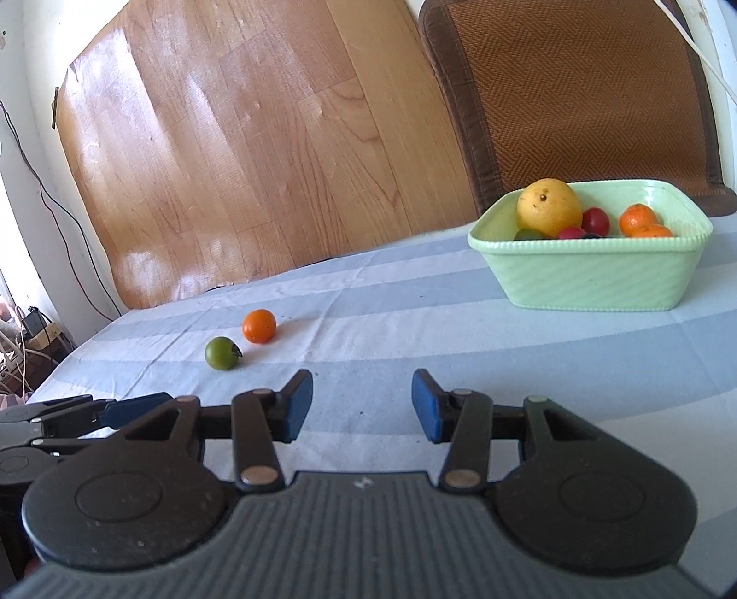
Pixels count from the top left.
Taking the pale green basket at (593, 277) as the reference, the green tomato at (221, 353) is farther away by 0.101 m.
From the green tomato at (221, 353) to the pale green basket at (593, 277) it is 0.279 m.
The distance of the point at (216, 354) from the yellow fruit at (547, 208) is about 0.305 m.
Of the two, the yellow fruit at (547, 208) and the point at (260, 335), the farther is the point at (260, 335).
The estimated depth of the orange fruit at (260, 326) from the camera is 0.297 m.
